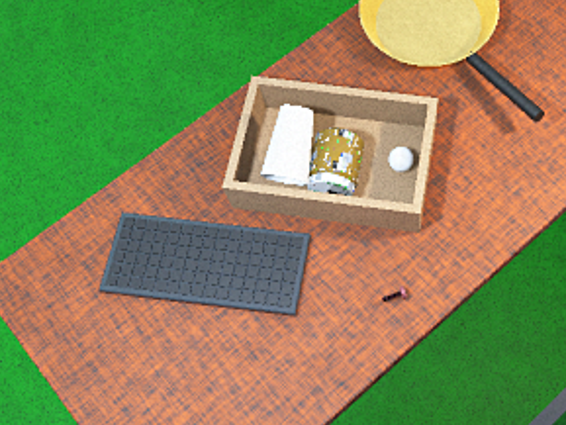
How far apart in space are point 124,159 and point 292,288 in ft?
4.453

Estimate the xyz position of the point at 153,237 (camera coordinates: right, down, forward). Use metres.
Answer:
(-0.196, 0.039, 1.251)

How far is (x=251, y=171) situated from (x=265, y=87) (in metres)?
0.137

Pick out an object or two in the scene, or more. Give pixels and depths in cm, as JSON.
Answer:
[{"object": "cup", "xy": [290, 147], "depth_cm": 117.6}, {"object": "keyboard", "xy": [206, 263], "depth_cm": 122.1}]

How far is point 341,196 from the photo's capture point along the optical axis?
1.168m

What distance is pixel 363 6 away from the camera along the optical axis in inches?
53.04

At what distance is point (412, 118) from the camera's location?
1260mm

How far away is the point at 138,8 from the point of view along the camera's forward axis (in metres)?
2.648

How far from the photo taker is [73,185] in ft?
7.917

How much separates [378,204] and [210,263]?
0.897ft

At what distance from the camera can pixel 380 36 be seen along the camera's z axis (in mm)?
1359

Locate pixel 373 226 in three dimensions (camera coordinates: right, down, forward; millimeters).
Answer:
(140, 21, 1221)

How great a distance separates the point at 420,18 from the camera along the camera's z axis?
1363mm

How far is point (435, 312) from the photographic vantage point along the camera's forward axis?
1152 millimetres

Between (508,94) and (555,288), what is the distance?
101.3 cm
